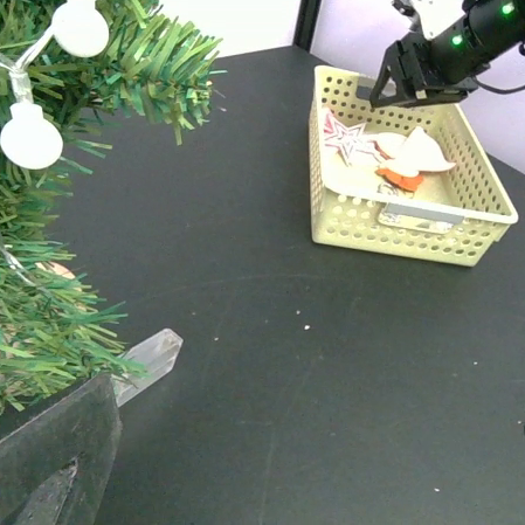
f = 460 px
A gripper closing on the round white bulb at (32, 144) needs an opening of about 16mm.
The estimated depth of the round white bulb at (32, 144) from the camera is 132mm.
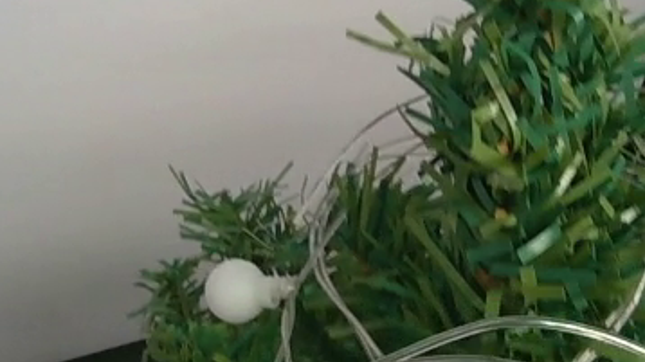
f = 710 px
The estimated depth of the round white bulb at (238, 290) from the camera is 169mm.
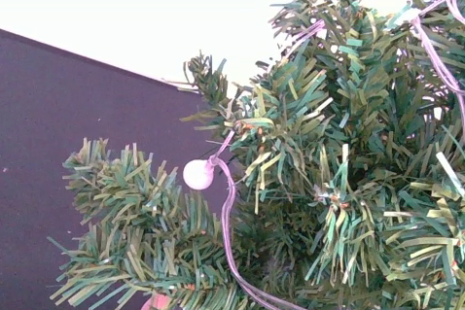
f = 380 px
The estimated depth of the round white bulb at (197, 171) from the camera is 194mm.
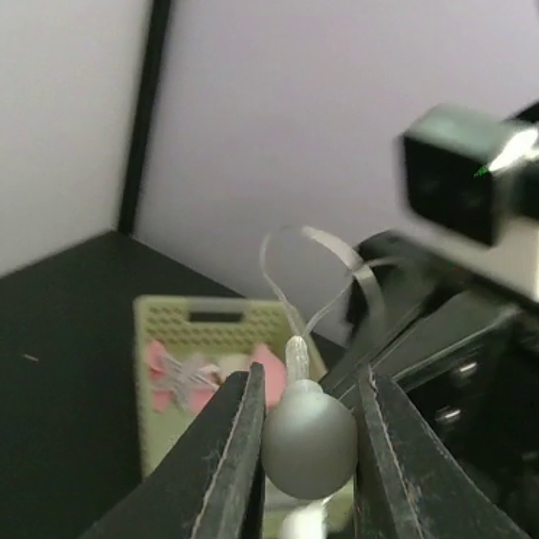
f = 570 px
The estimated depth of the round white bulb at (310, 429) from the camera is 81mm.
